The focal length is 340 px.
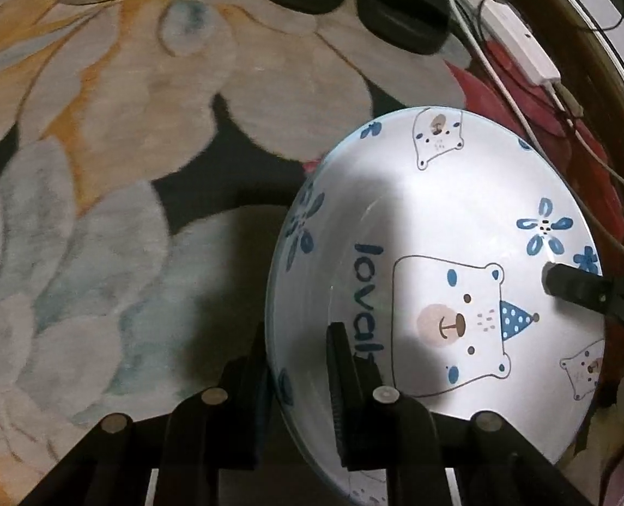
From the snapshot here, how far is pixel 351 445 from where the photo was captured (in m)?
0.066

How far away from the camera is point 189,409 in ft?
0.231

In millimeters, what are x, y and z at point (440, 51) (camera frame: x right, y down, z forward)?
(128, -198, 272)

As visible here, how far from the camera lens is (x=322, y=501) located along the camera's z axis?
159mm

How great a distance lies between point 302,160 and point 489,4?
1.231 ft

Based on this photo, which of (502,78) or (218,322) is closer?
(218,322)

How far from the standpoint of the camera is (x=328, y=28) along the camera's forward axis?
0.234 m

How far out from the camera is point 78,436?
0.129 meters

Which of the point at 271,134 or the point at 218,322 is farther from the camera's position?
the point at 271,134

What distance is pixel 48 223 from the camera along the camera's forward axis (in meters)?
0.147

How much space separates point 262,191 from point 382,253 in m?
0.082

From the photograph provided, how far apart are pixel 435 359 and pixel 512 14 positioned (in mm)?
482

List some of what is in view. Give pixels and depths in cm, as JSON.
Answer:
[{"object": "white bear-print bowl", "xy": [444, 278], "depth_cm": 14.8}]

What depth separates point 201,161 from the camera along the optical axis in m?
0.181

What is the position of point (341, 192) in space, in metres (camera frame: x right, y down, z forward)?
(0.011, -0.023, 0.129)

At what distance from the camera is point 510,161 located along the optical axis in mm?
149

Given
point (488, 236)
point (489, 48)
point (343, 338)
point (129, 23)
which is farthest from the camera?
point (489, 48)

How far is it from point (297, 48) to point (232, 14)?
62 mm
